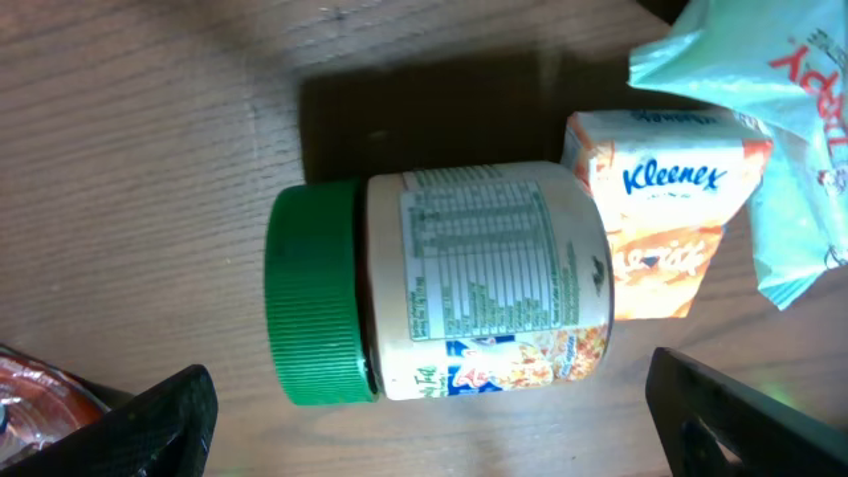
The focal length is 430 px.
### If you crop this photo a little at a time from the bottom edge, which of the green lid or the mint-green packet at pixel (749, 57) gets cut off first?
the green lid

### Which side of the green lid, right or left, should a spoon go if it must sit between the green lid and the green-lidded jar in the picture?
right

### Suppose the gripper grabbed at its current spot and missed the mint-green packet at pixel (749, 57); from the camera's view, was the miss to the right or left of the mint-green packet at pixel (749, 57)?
left

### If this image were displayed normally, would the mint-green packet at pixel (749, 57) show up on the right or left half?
right

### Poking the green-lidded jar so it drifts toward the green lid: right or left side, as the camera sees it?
right

